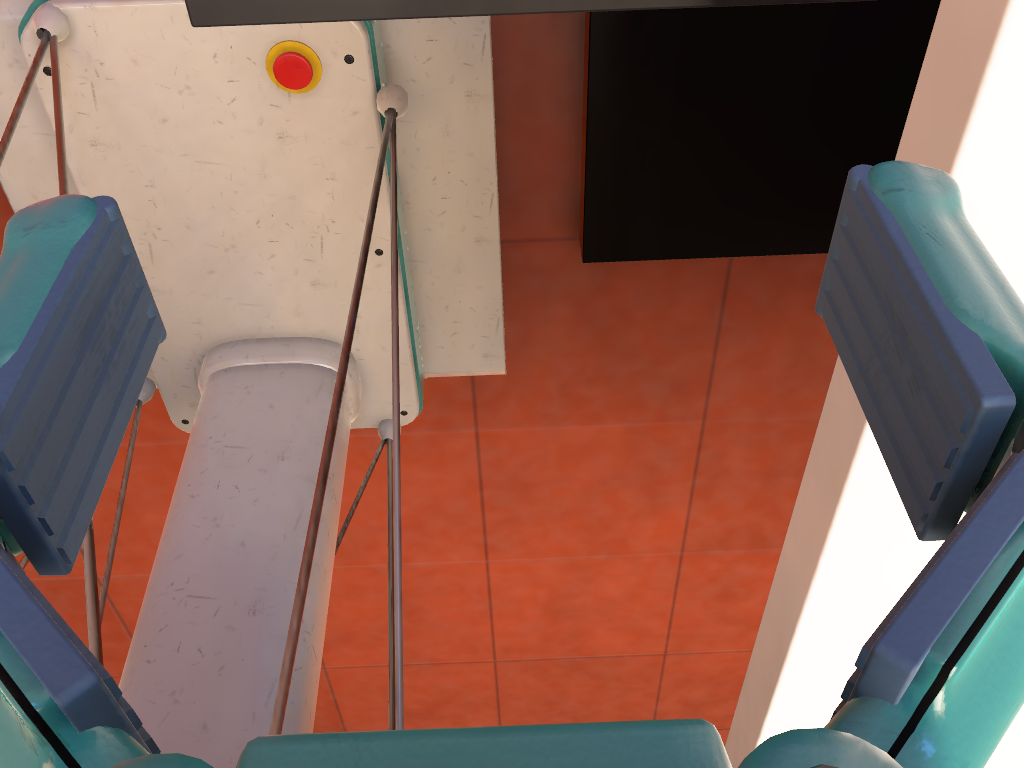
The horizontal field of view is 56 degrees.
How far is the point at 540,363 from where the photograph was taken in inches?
54.20

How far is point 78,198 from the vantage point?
0.124 meters

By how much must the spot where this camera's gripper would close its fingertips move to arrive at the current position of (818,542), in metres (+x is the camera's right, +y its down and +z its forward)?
(0.121, 0.079, 0.230)

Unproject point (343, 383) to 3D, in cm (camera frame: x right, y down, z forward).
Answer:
(-11.1, 0.0, 63.3)

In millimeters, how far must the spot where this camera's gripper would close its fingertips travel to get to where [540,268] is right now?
1129

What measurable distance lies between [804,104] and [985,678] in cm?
105.7

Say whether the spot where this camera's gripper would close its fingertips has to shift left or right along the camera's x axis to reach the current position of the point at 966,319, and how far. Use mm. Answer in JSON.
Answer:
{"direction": "right", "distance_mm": 52}

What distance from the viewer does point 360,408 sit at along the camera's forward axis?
3.667 feet

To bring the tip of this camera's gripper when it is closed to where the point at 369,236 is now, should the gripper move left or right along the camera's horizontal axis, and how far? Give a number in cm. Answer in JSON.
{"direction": "left", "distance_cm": 10.4}

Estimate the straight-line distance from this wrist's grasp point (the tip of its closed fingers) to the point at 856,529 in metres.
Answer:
0.262

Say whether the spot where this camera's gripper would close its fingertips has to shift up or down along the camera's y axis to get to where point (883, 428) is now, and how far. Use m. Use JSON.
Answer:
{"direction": "down", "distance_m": 0.024}

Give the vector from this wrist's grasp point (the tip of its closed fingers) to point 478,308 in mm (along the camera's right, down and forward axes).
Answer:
(-35, -68, 964)

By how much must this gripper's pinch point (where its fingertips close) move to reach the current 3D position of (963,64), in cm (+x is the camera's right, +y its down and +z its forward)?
(11.5, -6.0, 10.2)

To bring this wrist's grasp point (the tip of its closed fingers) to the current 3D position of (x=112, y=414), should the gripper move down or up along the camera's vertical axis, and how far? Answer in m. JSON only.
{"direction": "down", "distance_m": 0.023}

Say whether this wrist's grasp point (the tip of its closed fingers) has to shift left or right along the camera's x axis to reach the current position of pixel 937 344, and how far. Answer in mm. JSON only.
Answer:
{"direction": "right", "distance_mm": 50}

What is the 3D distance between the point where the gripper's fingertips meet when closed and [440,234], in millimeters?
905

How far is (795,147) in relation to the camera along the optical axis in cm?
108.3

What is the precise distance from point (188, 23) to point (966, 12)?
70.5cm

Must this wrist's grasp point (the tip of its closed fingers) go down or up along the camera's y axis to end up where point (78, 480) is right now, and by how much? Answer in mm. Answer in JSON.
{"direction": "down", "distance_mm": 30}
